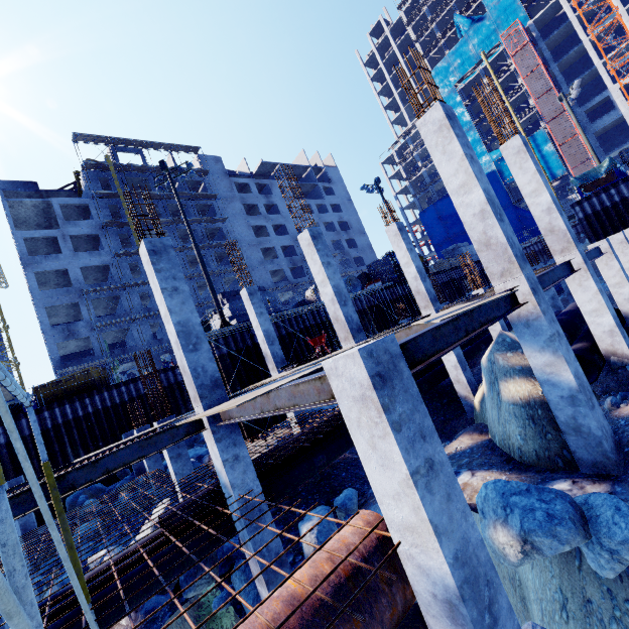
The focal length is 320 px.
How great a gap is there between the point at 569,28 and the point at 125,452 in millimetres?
75198

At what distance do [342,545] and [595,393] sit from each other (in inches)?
355

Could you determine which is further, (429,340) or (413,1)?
(413,1)

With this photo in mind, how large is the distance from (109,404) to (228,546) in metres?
15.8

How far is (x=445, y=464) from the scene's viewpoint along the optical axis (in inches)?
130

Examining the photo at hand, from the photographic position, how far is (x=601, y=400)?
882cm

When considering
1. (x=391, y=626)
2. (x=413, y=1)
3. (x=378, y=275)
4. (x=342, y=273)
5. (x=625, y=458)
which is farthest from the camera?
(x=413, y=1)

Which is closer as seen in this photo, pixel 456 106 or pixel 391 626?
pixel 391 626

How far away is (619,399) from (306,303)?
65.8 ft

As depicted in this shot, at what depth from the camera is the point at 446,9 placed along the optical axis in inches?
2576

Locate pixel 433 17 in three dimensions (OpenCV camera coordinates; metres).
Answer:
(22.96, -57.06, 62.68)

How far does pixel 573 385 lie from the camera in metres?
6.13

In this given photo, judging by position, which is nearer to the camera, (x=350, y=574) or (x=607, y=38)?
(x=350, y=574)

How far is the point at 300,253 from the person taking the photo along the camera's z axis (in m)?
55.9

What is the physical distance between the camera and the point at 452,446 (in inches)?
423

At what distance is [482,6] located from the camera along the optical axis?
194 ft

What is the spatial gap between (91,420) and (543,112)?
6786 centimetres

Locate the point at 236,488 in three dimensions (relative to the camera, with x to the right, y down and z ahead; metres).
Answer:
(-1.65, 3.67, 6.76)

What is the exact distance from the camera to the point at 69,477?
18.1 ft

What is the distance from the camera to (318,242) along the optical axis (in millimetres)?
10649

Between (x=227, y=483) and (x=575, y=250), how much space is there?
11369 mm

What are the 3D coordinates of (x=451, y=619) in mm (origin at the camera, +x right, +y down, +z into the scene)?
(1279, 2854, 3001)

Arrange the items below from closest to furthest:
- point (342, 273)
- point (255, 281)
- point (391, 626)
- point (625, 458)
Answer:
point (391, 626) < point (625, 458) < point (255, 281) < point (342, 273)
